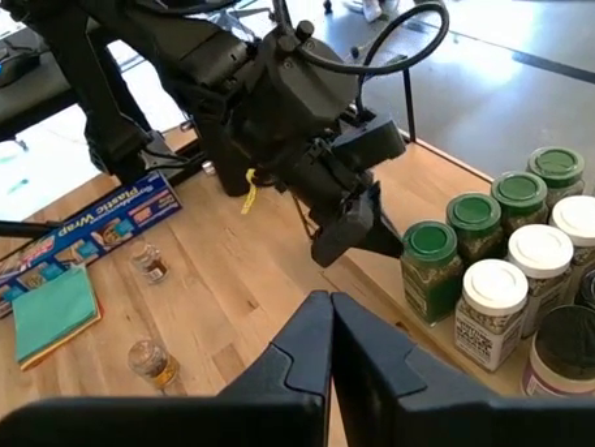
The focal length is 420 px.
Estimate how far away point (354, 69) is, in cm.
30.8
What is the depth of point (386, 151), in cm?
36.2
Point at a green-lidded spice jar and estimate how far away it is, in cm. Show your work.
Pixel: (518, 188)
Endpoints: (502, 206), (546, 191)
Size in pixels = sqrt((546 - 502)^2 + (206 - 191)^2) = 46 px
Real size ≈ 3.9 cm
Distance = focal length * real size / size in pixels = 420 * 3.9 / 46 = 35.6 cm
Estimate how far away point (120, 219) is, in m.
0.69
